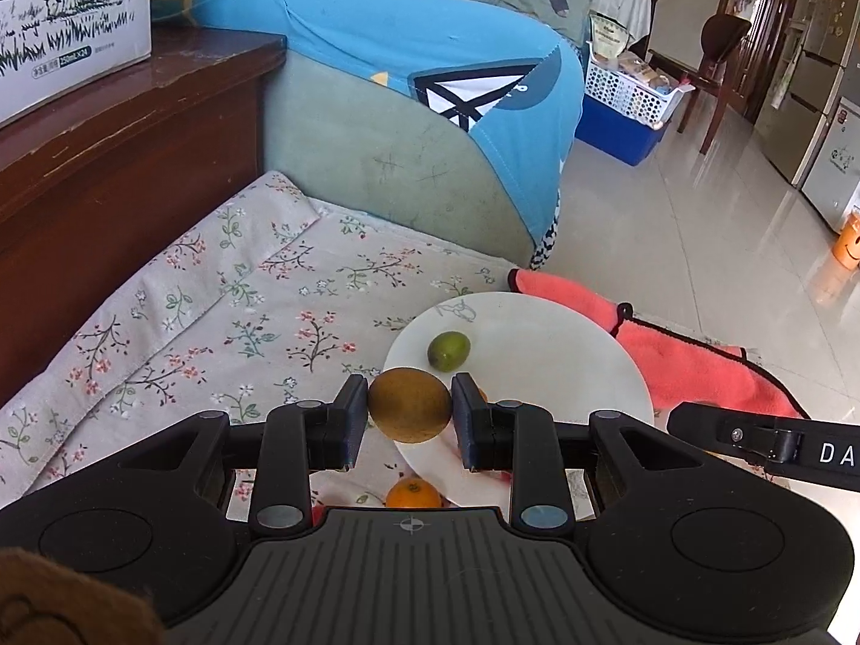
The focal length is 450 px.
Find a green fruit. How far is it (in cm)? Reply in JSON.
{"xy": [448, 350], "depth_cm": 32.0}
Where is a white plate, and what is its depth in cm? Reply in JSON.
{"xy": [535, 350], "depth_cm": 35.8}
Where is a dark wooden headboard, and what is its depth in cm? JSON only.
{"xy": [48, 214], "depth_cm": 21.7}
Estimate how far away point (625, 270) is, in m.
1.085
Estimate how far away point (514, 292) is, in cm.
39.7
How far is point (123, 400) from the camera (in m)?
0.269
